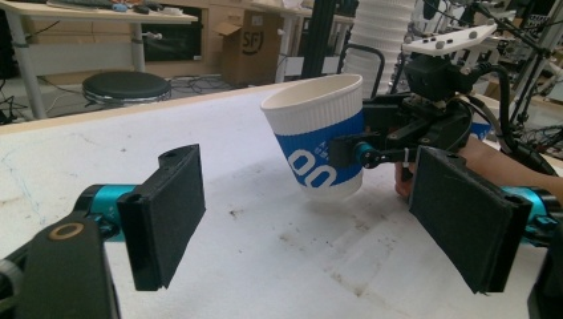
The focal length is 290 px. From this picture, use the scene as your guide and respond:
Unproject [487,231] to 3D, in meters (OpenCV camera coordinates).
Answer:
(0.050, 0.018, 0.069)

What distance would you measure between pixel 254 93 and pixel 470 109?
1.292 feet

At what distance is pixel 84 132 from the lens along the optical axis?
13.28 inches

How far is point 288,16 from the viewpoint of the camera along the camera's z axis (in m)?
2.270

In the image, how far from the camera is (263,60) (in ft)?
8.823

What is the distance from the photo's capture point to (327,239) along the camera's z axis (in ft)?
0.798

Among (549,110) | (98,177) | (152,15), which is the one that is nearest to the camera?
(98,177)

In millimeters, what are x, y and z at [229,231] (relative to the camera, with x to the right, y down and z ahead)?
(-43, 59, 234)

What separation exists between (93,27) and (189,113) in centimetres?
193.6

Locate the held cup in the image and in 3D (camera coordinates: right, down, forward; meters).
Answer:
[319,140], at (0.029, -0.015, 0.223)

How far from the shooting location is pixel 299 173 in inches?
9.69

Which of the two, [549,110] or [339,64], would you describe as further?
[549,110]

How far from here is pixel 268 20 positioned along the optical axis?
253.2cm

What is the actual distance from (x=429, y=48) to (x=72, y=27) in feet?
7.255

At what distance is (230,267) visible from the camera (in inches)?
8.05

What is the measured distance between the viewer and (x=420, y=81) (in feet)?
0.801

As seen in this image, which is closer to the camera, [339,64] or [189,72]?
[339,64]

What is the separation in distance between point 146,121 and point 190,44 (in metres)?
2.598
